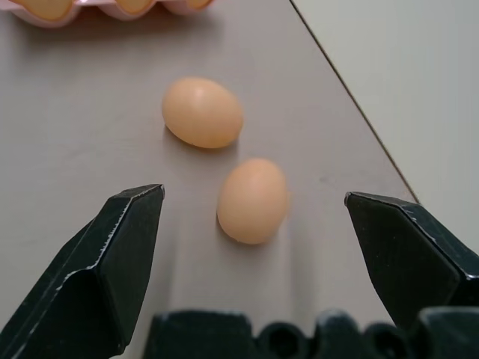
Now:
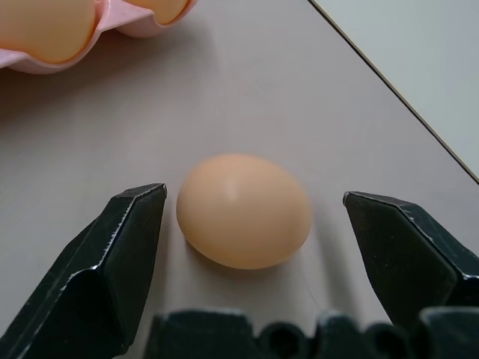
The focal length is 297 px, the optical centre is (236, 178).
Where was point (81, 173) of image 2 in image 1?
[124, 76]
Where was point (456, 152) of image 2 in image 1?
[383, 140]
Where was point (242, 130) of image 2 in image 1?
[227, 82]
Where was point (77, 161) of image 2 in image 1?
[123, 69]
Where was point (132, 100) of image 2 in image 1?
[163, 48]
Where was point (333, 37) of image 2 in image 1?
[314, 47]
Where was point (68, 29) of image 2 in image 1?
out of view
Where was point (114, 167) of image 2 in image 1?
[142, 78]
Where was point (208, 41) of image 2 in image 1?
[221, 28]
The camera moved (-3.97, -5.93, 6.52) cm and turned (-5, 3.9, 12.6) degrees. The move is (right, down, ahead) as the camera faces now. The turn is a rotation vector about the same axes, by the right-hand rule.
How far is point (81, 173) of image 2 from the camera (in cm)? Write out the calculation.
Match in image 1: (124, 76)
Lens distortion: small
Corrected for the turn = (124, 76) rotated by (5, -3.9, -12.6) degrees = (72, 74)
Disparity in y = 74 - 173 = -99 px
Pixels from centre = 74 - 178 = -104 px
Depth = (focal length * move down - pixels from centre * move ahead) / disparity = (297 * (-5.93) - (-104) * 6.52) / (-99) = (-1761.21 - (-678.08)) / (-99) = -1083.13 / (-99) = 10.9 cm
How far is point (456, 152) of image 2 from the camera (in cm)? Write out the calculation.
Match in image 1: (383, 140)
Lens distortion: small
Corrected for the turn = (383, 140) rotated by (5, -3.9, -12.6) degrees = (347, 86)
Disparity in x = 347 - 456 = -109 px
Pixels from centre = 347 - 236 = 111 px
Depth = (focal length * move right - pixels from centre * move ahead) / disparity = (297 * (-3.97) - 111 * 6.52) / (-109) = (-1179.09 - 723.72) / (-109) = -1902.81 / (-109) = 17.5 cm
